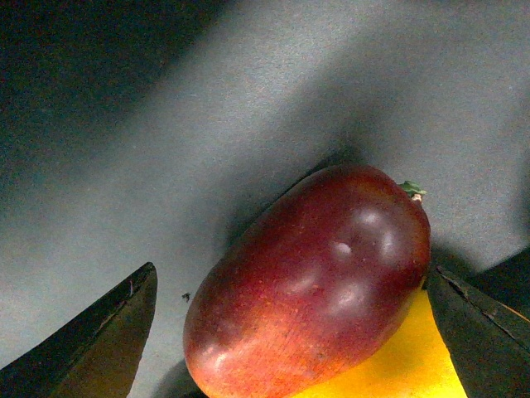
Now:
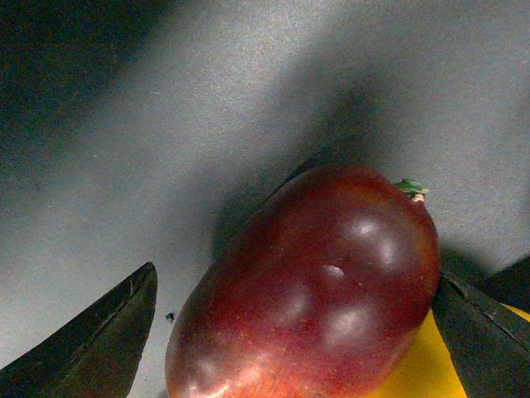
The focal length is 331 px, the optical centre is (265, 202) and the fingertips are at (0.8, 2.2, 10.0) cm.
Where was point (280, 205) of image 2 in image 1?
[302, 192]
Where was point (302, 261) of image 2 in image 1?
[317, 238]
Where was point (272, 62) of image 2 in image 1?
[296, 75]
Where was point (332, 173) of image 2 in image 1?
[345, 170]
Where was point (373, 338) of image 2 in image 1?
[371, 307]
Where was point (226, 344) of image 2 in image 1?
[247, 305]
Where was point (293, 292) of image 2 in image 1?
[308, 263]
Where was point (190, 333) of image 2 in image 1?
[215, 297]
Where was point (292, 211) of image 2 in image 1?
[312, 197]
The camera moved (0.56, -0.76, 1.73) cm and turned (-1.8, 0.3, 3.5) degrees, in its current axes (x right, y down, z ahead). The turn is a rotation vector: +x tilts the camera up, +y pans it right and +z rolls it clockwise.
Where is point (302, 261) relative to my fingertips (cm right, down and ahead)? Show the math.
Same point in image 1: (317, 238)
Lens distortion: small
With the camera's turn undone = (317, 238) rotated by (1.8, -0.3, -3.5) degrees = (317, 224)
Disparity in y = 224 − 261 = -37 px
Pixels from centre = 224 − 202 = 22 px
Depth = (focal length × move down − pixels from centre × move ahead) / disparity = (331 × (-0.76) − 22 × 1.73) / (-37) = (-251.56 − 38.06) / (-37) = -289.62 / (-37) = 7.8 cm
Right of the camera = (x − centre x) × depth / focal length = (302 − 265) × 7.8 / 331 = 0.9 cm
Down from the camera = (y − centre y) × depth / focal length = (261 − 202) × 7.8 / 331 = 1.4 cm
Offset = (right, down, depth) − fingertips = (0.9, 1.4, 7.8) − (0.8, 2.2, 10.0) = (0.1, -0.8, -2.2) cm
Between the fingers? no
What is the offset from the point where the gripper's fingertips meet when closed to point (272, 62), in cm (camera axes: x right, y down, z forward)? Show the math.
Same point in image 1: (296, 75)
Lens distortion: small
With the camera's turn undone = (296, 75) rotated by (1.8, -0.3, -3.5) degrees = (286, 61)
Disparity in x = 286 − 272 = 14 px
Pixels from centre = 286 − 265 = 21 px
Depth = (focal length × move right − pixels from centre × move ahead) / disparity = (331 × 0.56 − 21 × 1.73) / 14 = (185.36 − 36.33) / 14 = 149.03 / 14 = 10.6 cm
Right of the camera = (x − centre x) × depth / focal length = (272 − 265) × 10.6 / 331 = 0.2 cm
Down from the camera = (y − centre y) × depth / focal length = (62 − 202) × 10.6 / 331 = -4.5 cm
Offset = (right, down, depth) − fingertips = (0.2, -4.5, 10.6) − (0.8, 2.2, 10.0) = (-0.6, -6.7, 0.6) cm
Between the fingers? no
